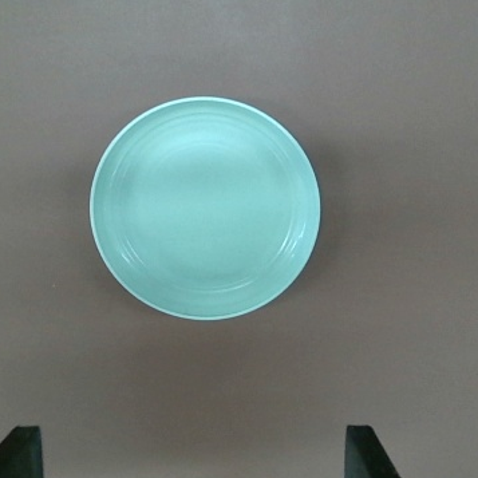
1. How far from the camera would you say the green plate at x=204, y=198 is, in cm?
46.0
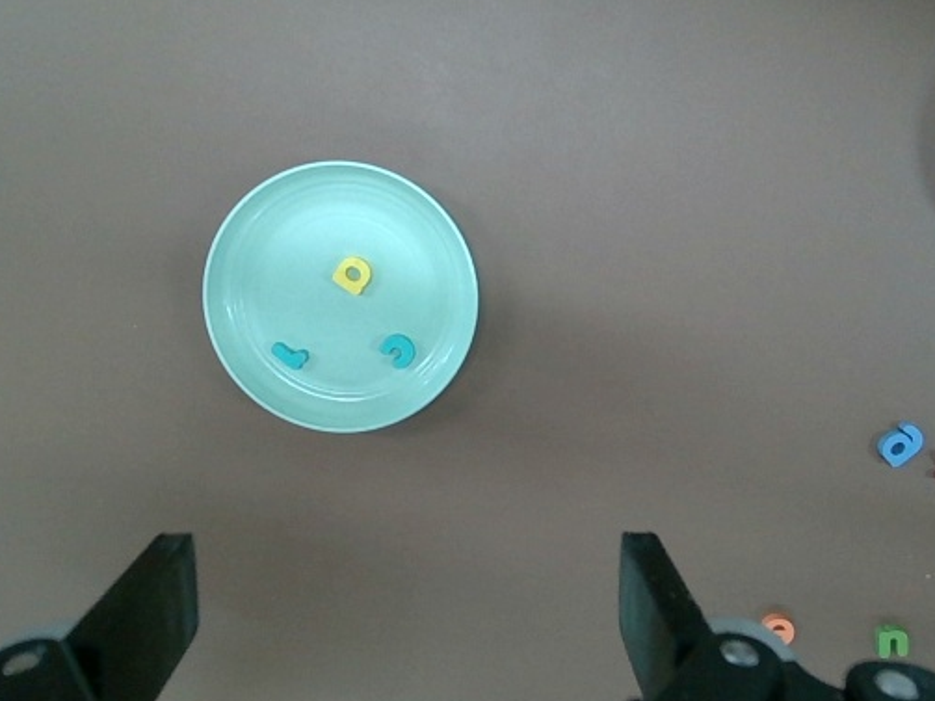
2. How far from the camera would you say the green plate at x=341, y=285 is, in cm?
53.1
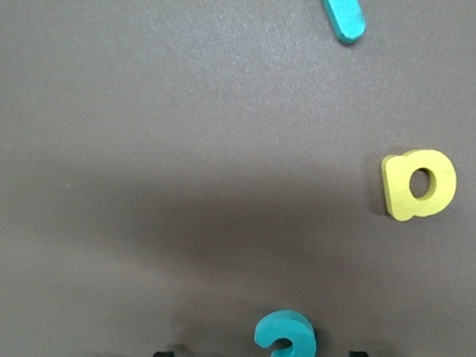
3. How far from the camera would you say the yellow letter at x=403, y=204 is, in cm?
14.2
